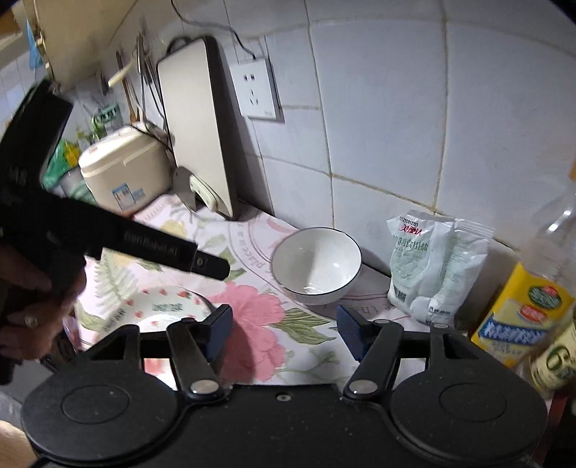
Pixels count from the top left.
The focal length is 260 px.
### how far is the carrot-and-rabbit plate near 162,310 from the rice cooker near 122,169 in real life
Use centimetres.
42.7 centimetres

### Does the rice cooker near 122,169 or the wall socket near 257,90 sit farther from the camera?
the rice cooker

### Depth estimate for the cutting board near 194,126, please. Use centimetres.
47.5 centimetres

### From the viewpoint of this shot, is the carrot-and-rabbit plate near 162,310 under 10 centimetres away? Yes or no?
no

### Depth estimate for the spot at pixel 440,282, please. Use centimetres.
25.6 centimetres

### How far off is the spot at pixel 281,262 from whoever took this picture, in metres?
0.368 metres

